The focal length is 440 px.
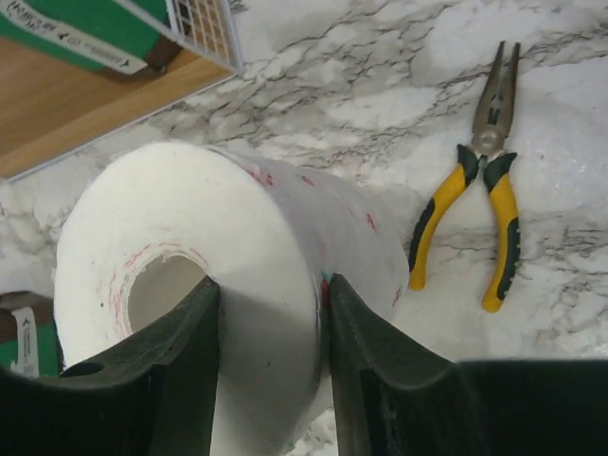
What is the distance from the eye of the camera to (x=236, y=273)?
0.423 feet

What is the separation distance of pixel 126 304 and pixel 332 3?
0.263m

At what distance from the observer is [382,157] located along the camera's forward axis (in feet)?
1.002

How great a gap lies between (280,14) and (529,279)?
10.04 inches

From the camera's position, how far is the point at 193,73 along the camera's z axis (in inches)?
13.60

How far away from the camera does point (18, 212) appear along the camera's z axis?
451 mm

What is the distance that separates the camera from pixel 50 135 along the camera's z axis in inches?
16.17

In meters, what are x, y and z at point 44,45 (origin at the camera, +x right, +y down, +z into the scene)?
(-0.179, -0.126, 0.297)

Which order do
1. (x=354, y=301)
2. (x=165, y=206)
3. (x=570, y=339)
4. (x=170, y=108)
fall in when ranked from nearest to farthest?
(x=354, y=301), (x=165, y=206), (x=570, y=339), (x=170, y=108)

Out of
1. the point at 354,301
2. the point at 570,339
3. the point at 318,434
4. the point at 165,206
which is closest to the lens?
the point at 354,301

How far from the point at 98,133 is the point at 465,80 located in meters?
0.310

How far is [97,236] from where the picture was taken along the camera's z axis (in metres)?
0.150

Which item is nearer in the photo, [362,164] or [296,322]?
[296,322]

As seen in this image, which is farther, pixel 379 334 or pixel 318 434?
pixel 318 434

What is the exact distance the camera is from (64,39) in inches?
11.25

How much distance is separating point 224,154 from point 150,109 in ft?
0.890

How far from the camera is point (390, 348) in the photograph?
0.273 feet

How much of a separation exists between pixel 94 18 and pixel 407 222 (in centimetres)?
24.7

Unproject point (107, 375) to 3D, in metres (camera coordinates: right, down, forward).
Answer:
(-0.031, 0.023, 0.068)

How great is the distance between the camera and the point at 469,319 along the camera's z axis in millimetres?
288

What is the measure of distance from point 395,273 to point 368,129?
12.6 centimetres

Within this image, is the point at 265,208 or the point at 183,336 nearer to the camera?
the point at 183,336

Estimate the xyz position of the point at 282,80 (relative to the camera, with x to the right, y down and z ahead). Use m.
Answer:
(-0.016, -0.111, 0.331)
